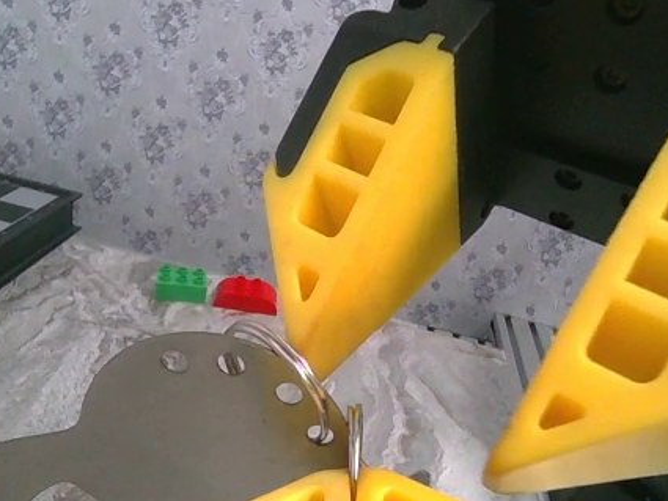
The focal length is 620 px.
Estimate the camera's range to the green block at (184, 281). [m]
It may not be in the frame, in which case answer "None".
0.598 m.
Find the depth of the spot at pixel (310, 385). [m]
0.103 m.
So how far away from us is the spot at pixel (646, 99) in this picture? [m]
0.121 m.
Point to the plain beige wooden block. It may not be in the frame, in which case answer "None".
None
